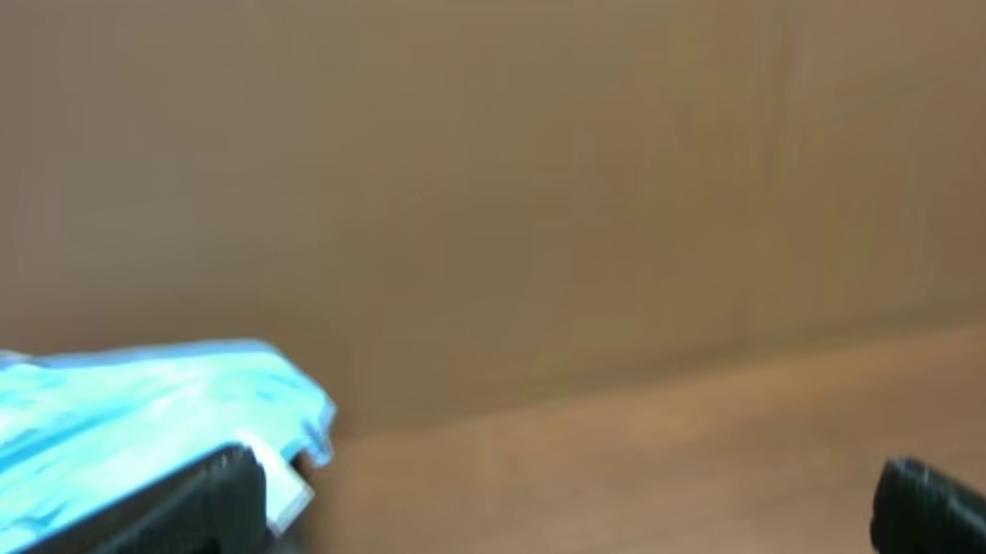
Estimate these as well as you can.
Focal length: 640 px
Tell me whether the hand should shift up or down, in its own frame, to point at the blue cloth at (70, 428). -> Down.
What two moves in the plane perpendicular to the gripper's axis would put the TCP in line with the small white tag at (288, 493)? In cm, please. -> Left by 15.2 centimeters, down by 19.3 centimeters.
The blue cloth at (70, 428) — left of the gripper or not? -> Yes.
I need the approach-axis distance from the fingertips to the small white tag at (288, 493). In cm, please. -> Roughly 17.9 centimeters.
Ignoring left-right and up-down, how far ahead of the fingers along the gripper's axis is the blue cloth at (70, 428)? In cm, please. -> Roughly 18.8 centimeters.
